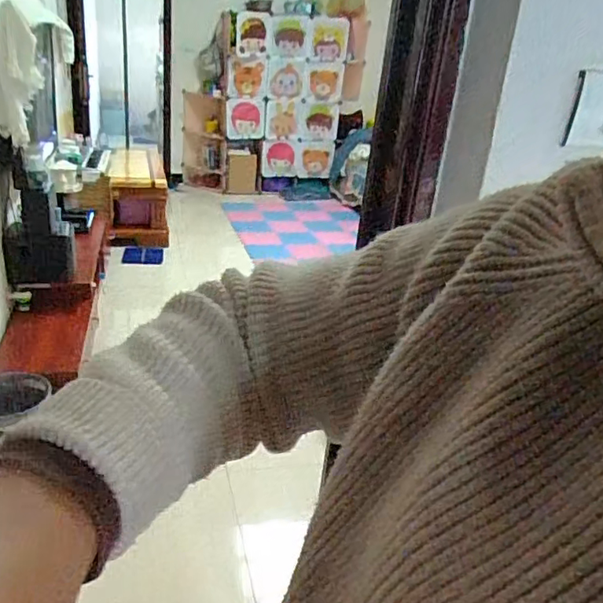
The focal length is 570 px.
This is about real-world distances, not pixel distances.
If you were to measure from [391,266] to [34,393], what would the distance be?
5.376 feet

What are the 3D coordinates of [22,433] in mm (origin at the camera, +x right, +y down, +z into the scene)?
(-119, 56, 231)

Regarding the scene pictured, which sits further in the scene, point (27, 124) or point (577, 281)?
point (27, 124)

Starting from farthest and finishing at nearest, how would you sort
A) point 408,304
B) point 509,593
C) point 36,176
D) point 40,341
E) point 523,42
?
1. point 40,341
2. point 36,176
3. point 523,42
4. point 408,304
5. point 509,593

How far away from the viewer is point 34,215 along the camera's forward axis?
2.09 metres

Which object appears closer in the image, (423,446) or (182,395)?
(423,446)

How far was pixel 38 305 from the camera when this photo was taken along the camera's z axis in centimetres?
221.3

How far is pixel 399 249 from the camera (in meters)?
0.31

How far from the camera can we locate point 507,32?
589 mm

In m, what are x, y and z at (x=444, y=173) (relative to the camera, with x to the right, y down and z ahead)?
(0.157, -0.142, 0.642)

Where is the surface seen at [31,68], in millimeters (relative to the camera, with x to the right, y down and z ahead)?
(-936, -807, 1868)

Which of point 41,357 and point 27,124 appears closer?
point 27,124

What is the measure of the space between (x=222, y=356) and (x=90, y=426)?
9.6 cm

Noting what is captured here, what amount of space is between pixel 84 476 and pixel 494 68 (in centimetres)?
56.9

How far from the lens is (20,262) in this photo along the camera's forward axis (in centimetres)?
208.5

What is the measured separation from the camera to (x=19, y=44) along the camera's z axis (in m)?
1.77

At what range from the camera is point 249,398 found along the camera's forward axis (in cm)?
32.3

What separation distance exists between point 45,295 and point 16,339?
205 mm

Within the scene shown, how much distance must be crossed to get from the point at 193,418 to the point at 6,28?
191.0cm

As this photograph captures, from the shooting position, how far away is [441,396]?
0.738 ft

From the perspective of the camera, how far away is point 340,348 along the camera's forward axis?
0.33 meters

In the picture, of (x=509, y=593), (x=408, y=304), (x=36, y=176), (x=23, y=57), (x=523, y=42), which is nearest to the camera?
(x=509, y=593)

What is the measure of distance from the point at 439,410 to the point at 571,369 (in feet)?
0.16
